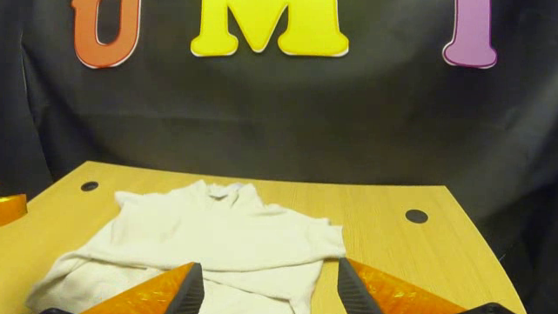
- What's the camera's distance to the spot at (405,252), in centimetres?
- 46.4 cm
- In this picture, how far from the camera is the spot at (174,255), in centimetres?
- 41.0 cm
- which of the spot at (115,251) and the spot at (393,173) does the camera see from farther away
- the spot at (393,173)
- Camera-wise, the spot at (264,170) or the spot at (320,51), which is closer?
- the spot at (320,51)
